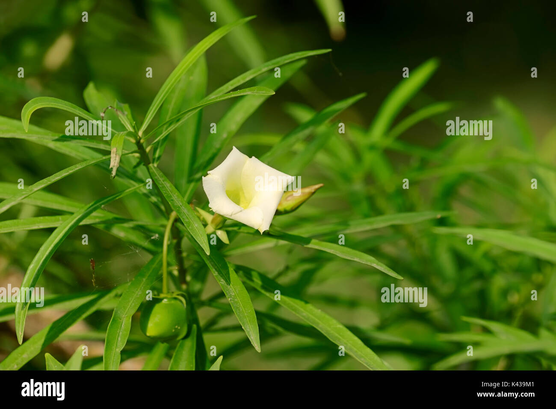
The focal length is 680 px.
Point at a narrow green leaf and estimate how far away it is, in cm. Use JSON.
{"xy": [341, 228], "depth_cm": 43.2}
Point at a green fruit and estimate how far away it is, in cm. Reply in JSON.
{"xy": [164, 318], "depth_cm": 37.0}
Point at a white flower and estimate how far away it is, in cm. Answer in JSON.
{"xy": [245, 189], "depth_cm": 37.9}
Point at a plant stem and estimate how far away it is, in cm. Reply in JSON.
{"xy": [170, 212], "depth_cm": 41.4}
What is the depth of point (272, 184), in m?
0.362
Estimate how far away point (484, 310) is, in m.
0.585
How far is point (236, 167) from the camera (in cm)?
37.1
